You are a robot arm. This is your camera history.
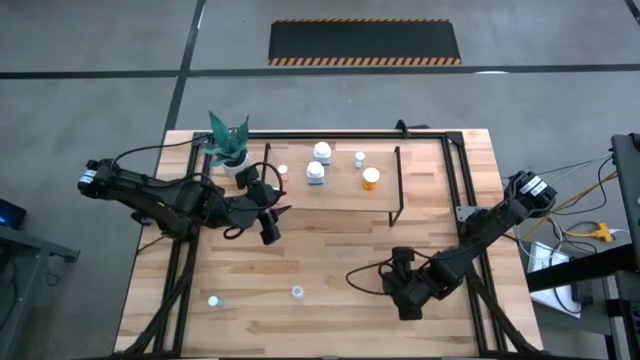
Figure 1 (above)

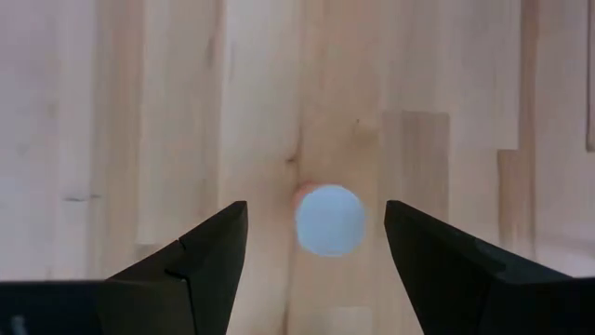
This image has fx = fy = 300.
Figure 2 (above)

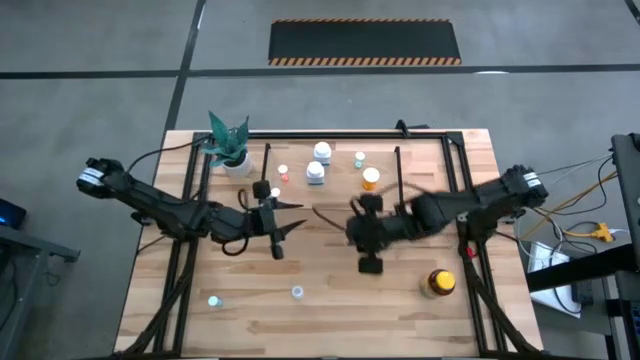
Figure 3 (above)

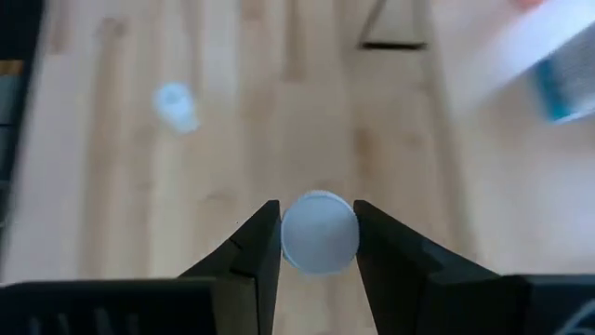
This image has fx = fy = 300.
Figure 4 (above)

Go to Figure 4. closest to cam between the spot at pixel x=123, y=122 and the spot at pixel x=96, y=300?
The spot at pixel x=96, y=300
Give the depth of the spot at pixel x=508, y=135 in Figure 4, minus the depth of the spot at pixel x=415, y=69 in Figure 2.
0.204 m
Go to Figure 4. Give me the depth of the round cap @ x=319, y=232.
0.099 m
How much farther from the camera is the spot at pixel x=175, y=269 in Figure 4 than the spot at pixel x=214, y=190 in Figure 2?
0.136 m
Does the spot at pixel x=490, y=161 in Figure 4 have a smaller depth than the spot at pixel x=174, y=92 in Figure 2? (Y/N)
N
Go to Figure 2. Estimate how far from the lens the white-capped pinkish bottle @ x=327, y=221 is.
0.112 m
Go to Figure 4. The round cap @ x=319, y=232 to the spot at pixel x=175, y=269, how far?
0.256 m
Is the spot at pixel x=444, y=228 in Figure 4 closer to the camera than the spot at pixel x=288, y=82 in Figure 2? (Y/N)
N
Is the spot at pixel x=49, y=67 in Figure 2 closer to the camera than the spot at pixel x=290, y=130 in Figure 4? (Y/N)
Y
